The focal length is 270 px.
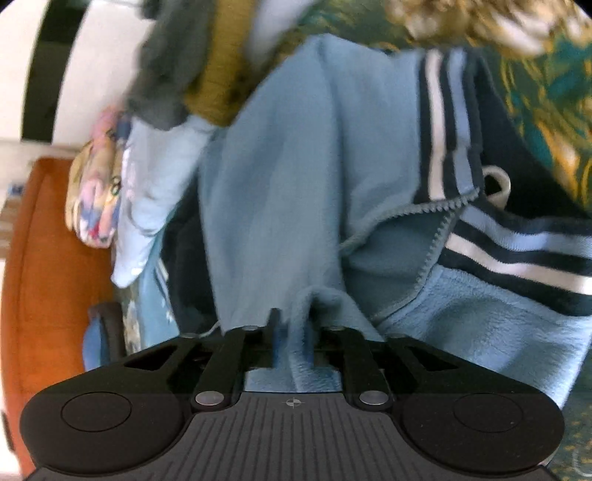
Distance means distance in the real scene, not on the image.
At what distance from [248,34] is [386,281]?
0.305 meters

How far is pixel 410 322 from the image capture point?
128 mm

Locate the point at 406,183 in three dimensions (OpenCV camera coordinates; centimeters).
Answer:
(6.1, -3.7, 13.4)

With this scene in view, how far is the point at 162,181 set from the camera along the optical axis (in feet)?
1.410

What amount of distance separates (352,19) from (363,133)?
151 mm

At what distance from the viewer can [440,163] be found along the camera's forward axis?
0.395ft

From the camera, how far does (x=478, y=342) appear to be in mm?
97

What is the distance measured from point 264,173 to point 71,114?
5.923ft

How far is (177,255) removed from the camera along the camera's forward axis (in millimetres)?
364

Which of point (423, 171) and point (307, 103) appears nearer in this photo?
point (423, 171)

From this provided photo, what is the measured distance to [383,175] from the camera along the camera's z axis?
0.147m

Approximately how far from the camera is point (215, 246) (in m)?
0.251

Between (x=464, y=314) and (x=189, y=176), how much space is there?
42.3cm

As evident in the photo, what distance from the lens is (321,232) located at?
16.2cm

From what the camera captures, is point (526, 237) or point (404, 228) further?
point (404, 228)

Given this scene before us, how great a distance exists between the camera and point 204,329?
0.299m

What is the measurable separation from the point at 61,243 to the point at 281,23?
1345 mm

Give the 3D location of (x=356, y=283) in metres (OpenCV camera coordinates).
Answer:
(0.037, 0.016, 0.153)

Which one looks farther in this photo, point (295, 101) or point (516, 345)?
point (295, 101)

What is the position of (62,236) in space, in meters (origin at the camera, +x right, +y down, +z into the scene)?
(-1.116, -0.087, 1.015)

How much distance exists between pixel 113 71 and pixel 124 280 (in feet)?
4.275

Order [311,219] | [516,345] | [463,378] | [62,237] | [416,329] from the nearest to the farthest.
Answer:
[463,378], [516,345], [416,329], [311,219], [62,237]

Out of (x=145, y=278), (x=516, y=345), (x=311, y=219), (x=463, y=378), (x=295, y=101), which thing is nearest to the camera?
(x=463, y=378)
